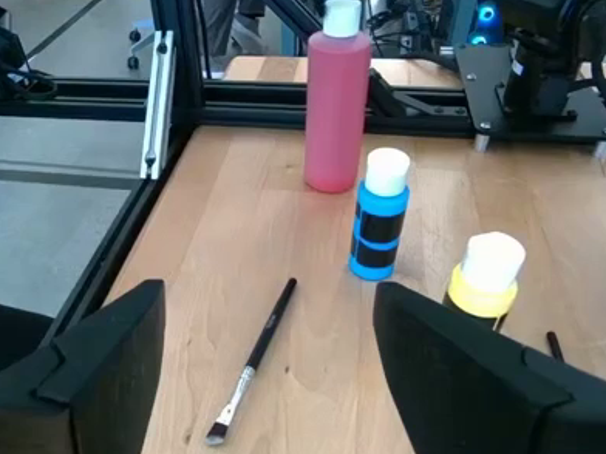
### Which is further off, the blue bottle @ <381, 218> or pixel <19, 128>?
pixel <19, 128>

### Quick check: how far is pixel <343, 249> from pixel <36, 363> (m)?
0.356

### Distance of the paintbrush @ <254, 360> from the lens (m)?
0.325

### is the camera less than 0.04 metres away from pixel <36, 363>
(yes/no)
No.

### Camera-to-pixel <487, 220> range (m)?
0.443

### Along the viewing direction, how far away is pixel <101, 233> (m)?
1.584

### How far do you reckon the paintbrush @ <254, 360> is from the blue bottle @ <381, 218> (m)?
0.126

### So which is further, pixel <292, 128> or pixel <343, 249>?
pixel <292, 128>

